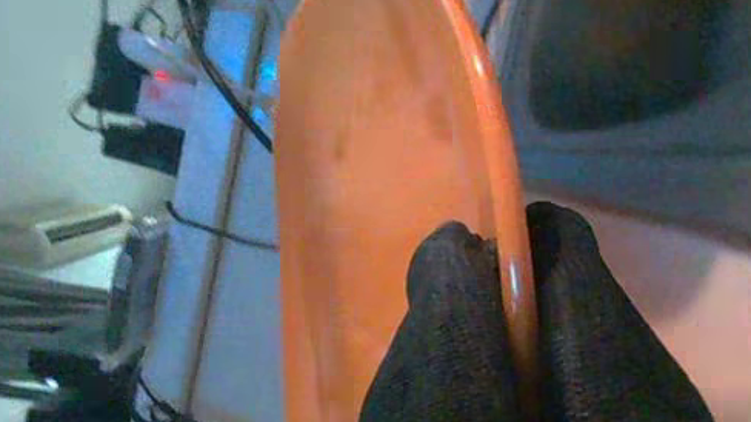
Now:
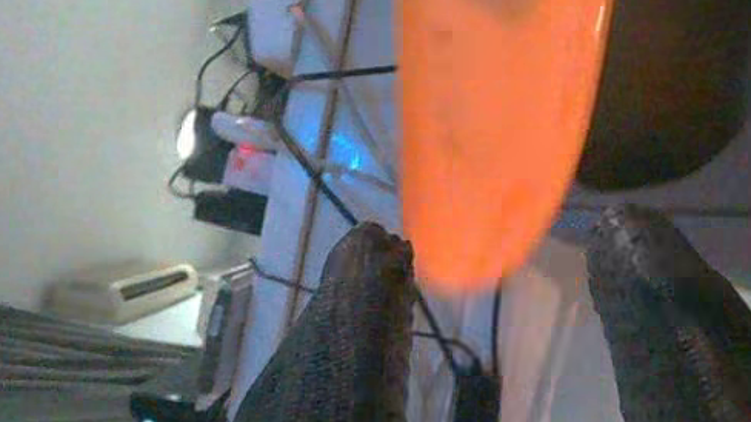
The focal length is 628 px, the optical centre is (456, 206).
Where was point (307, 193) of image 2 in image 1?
[232, 131]
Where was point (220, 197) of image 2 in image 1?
[133, 131]
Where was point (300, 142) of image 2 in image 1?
[224, 70]
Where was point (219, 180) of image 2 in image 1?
[132, 112]
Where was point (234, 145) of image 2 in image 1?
[148, 71]
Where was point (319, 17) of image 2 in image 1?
out of view
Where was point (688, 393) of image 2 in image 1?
on the gripper
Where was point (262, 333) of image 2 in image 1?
[180, 286]
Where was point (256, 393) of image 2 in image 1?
on the gripper
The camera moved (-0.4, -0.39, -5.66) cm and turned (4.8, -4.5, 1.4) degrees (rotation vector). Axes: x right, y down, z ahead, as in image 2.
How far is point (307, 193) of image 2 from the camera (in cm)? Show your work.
Same point in image 1: (232, 131)
Lens distortion: small
Corrected for the turn = (232, 131) rotated by (-4.8, 4.5, -1.4) degrees = (286, 190)
Shift in x = 286 − 307 = -21 px
Pixels from centre = 286 − 456 = -170 px
Depth = (focal length × move right − pixels from centre × move ahead) ÷ shift = (628 × (-0.4) − (-170) × (-5.66)) ÷ (-21) = (-251.2 − 962.2) ÷ (-21) = -1213.4 ÷ (-21) = 57.8 cm
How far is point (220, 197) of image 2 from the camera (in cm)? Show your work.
Same point in image 1: (133, 131)
Lens distortion: small
Corrected for the turn = (133, 131) rotated by (-4.8, 4.5, -1.4) degrees = (194, 193)
Shift in x = 194 − 220 = -26 px
Pixels from centre = 194 − 456 = -262 px
Depth = (focal length × move right − pixels from centre × move ahead) ÷ shift = (628 × (-0.4) − (-262) × (-5.66)) ÷ (-26) = (-251.2 − 1482.92) ÷ (-26) = -1734.12 ÷ (-26) = 66.7 cm
